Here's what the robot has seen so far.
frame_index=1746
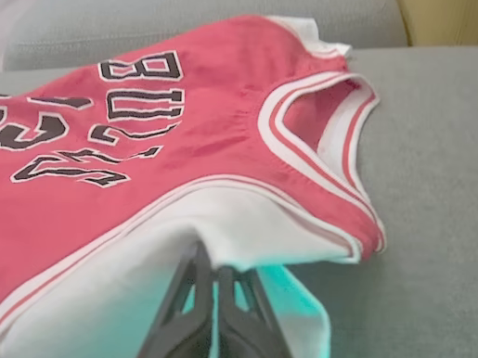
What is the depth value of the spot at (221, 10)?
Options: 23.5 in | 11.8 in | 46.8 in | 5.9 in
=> 23.5 in
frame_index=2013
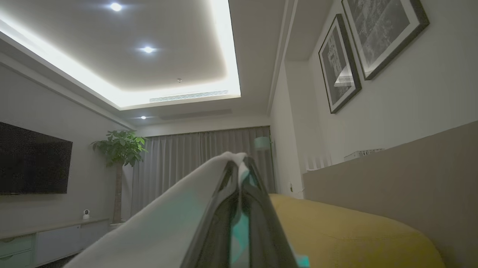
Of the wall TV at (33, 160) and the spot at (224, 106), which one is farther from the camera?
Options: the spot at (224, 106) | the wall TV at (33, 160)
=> the spot at (224, 106)
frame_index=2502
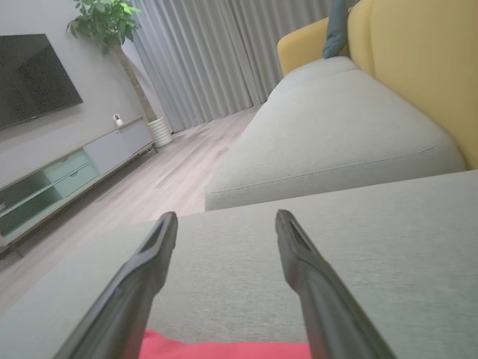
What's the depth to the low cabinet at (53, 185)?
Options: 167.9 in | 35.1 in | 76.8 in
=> 76.8 in
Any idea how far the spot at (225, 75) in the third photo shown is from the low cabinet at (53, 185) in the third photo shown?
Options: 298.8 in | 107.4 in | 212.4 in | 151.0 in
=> 107.4 in
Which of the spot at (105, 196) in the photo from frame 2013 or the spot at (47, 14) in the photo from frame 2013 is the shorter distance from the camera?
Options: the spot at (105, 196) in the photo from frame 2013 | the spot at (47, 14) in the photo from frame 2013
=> the spot at (47, 14) in the photo from frame 2013
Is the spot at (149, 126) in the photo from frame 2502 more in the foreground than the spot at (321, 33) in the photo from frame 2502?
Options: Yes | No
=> No
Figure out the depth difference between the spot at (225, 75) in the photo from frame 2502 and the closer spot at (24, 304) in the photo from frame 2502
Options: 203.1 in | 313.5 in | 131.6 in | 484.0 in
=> 131.6 in
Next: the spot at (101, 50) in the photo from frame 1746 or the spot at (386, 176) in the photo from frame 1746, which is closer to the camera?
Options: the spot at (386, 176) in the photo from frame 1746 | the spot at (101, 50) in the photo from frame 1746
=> the spot at (386, 176) in the photo from frame 1746
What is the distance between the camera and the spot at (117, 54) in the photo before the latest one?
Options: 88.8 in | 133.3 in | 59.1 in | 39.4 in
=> 88.8 in
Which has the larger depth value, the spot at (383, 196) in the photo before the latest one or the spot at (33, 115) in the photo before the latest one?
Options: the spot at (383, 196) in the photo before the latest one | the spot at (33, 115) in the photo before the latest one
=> the spot at (33, 115) in the photo before the latest one
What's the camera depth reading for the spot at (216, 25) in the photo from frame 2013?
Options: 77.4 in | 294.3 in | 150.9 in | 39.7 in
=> 77.4 in
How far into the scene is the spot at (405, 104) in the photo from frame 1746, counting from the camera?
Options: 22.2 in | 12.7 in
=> 12.7 in
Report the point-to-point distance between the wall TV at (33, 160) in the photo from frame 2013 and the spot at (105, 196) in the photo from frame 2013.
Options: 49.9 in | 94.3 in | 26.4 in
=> 49.9 in
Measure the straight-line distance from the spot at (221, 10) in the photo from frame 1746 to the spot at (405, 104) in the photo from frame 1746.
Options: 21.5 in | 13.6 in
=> 13.6 in
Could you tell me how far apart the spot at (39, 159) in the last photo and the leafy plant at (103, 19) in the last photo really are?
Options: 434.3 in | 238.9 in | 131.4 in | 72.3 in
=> 72.3 in
